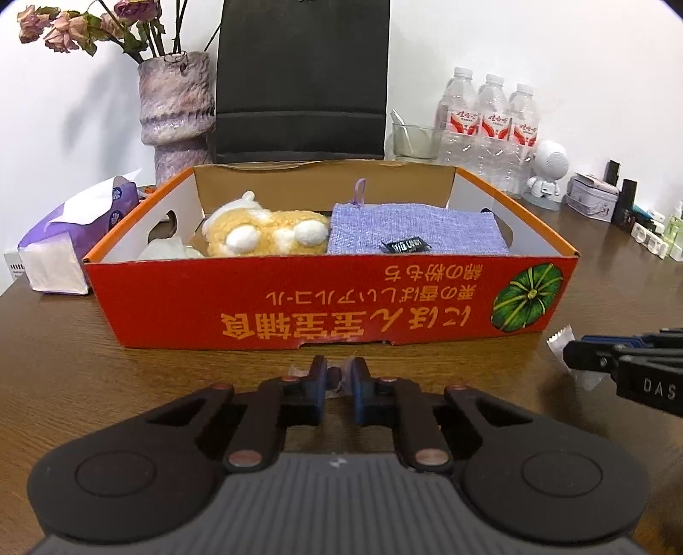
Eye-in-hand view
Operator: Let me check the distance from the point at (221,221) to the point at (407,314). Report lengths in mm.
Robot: 152 mm
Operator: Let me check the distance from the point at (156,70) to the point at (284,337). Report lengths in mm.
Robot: 463 mm
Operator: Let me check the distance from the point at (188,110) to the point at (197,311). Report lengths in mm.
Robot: 400 mm
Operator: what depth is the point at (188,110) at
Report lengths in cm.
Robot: 40.1 cm
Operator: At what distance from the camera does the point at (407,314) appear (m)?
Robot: 0.187 m
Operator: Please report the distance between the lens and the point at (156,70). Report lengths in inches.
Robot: 13.5 in
